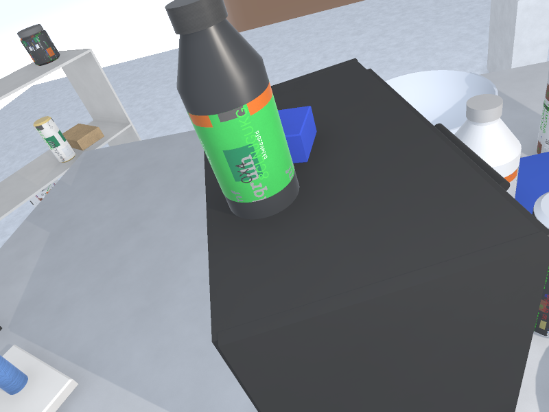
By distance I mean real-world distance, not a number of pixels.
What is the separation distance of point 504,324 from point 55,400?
0.441 m

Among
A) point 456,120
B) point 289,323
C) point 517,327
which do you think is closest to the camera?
point 289,323

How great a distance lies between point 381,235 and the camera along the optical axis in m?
0.227

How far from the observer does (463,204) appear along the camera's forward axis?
0.749 feet

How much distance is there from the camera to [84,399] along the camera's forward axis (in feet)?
1.431

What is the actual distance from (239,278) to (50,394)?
34.3 cm

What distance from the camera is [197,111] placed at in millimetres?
223

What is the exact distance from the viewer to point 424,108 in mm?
660

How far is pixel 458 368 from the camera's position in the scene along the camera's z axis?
0.252 metres

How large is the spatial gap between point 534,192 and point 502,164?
4.14 inches

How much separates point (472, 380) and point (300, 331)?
0.144 meters

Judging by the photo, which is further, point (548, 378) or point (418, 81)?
point (418, 81)

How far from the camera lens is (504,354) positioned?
25.1 cm

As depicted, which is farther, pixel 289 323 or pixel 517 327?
pixel 517 327

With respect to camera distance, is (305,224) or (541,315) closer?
(305,224)

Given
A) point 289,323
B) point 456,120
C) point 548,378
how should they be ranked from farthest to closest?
1. point 456,120
2. point 548,378
3. point 289,323

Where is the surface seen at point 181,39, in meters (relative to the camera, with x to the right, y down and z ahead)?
(-0.049, -0.088, 0.213)

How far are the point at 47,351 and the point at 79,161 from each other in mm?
541

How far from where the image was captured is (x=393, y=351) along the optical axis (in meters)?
0.228

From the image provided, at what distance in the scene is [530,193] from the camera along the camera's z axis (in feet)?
1.451

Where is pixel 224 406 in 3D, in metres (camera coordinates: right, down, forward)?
(-0.049, 0.194, 0.388)

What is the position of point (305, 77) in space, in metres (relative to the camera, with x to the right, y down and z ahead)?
(0.033, -0.136, 0.427)

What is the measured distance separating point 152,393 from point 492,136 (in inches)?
16.64
